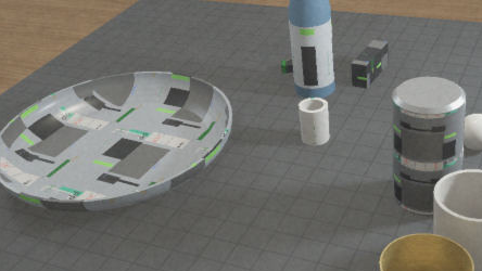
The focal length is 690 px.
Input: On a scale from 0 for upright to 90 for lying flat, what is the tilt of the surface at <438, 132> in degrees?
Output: 0
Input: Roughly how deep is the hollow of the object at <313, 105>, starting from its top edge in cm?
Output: 4
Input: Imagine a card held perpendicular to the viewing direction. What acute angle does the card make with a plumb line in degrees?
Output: 32
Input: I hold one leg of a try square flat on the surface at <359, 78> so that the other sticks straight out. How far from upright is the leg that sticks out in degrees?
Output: 90
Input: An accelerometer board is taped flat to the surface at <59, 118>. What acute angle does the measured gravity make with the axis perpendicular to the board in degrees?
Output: 31
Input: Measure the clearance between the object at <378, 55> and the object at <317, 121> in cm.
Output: 11
